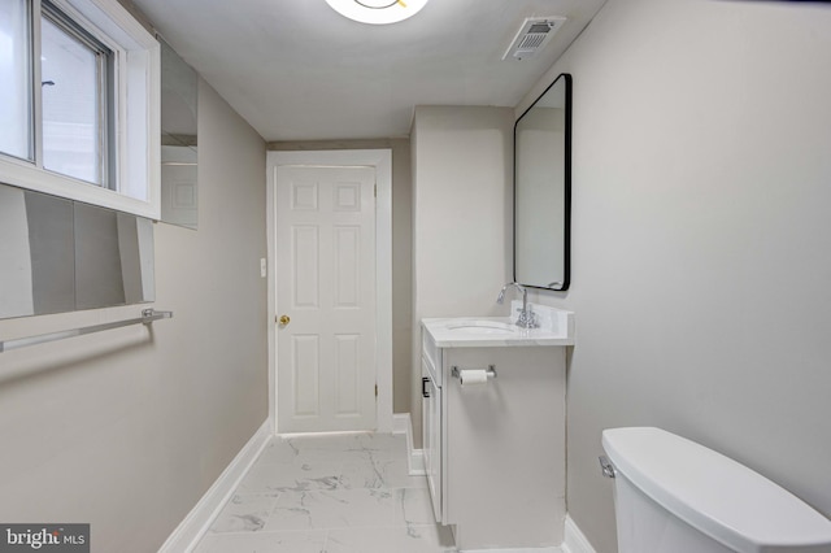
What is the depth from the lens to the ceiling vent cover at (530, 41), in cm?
157.9
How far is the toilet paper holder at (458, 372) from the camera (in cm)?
161.6
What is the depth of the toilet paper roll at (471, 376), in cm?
155.7
